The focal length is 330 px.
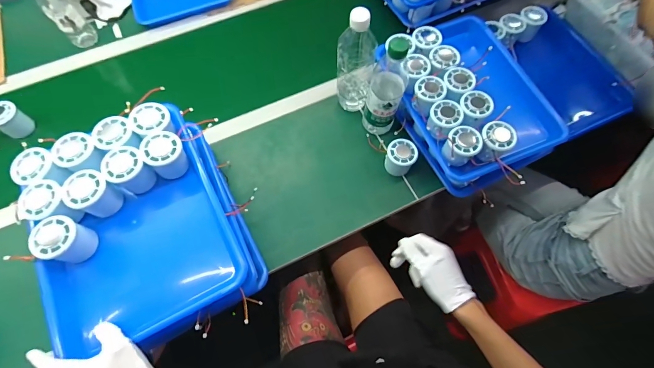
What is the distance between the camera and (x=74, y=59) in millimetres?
814

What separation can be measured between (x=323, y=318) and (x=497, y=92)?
59.8cm

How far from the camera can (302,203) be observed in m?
0.65

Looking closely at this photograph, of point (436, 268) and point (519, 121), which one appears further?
point (519, 121)

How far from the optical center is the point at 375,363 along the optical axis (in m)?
0.56

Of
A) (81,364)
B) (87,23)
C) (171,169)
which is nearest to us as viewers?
(81,364)

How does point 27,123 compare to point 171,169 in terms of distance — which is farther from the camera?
point 27,123

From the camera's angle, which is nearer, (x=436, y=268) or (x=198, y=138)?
(x=436, y=268)

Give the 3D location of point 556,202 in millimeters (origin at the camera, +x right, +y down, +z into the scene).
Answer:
(611, 50, 876)

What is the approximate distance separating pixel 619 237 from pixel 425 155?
38.2 centimetres

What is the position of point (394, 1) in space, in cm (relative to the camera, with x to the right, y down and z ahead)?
(16.7, -45.0, 81.1)

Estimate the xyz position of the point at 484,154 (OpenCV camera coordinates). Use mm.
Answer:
(275, -52, 575)

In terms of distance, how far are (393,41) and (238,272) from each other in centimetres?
41.9

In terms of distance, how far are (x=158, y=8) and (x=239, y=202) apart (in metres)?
0.59

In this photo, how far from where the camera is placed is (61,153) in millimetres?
482

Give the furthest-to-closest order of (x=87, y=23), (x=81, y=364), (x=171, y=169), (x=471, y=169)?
1. (x=87, y=23)
2. (x=471, y=169)
3. (x=171, y=169)
4. (x=81, y=364)

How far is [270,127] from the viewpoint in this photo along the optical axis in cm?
71.0

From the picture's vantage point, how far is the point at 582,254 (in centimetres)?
66.2

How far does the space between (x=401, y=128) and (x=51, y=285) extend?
628mm

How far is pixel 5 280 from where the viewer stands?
2.245 feet

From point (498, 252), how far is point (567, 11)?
2.017 ft

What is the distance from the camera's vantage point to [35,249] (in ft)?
1.39

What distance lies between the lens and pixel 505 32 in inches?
28.09
